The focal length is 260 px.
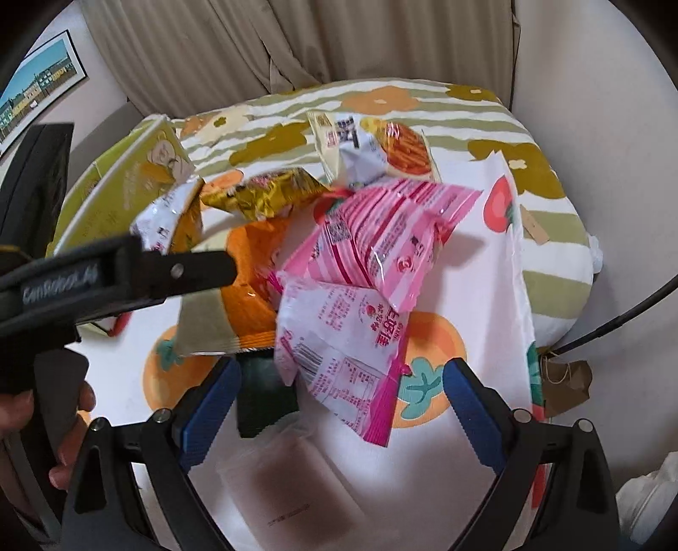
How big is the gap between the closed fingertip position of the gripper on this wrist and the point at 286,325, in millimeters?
36

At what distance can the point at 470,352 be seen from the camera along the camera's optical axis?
0.522 feet

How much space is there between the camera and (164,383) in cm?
18.9

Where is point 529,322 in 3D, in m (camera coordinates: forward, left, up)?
(0.111, -0.101, -0.018)

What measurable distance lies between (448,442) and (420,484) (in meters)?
0.033

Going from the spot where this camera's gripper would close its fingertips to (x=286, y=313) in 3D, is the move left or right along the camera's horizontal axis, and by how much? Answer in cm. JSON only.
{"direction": "left", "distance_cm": 3.0}

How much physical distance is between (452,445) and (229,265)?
165 mm

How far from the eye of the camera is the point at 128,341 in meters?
0.220

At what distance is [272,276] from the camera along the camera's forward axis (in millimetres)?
176

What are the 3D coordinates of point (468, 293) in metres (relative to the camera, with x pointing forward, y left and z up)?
(0.180, -0.097, -0.003)

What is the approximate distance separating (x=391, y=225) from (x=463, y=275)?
8.1 centimetres

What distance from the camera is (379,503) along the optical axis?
120 millimetres

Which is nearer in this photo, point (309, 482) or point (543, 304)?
point (309, 482)

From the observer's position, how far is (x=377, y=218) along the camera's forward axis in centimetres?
15.5

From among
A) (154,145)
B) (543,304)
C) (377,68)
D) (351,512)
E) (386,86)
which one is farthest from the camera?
(377,68)

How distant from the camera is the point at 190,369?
0.192m

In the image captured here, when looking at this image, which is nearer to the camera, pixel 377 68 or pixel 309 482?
pixel 309 482

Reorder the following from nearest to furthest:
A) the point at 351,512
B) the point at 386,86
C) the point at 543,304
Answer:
the point at 351,512 → the point at 543,304 → the point at 386,86

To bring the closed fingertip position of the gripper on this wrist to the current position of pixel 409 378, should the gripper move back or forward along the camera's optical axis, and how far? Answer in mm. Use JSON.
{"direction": "forward", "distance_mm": 32}

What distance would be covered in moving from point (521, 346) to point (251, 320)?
0.520 ft

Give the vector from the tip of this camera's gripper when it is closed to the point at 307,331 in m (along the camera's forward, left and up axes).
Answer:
(0.010, 0.018, 0.014)

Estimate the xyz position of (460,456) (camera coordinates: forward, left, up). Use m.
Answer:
(0.126, -0.076, -0.105)

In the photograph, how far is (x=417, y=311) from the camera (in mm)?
184

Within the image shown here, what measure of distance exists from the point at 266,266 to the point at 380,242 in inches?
3.32

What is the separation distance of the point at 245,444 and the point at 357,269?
0.149 meters

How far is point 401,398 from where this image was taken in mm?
156
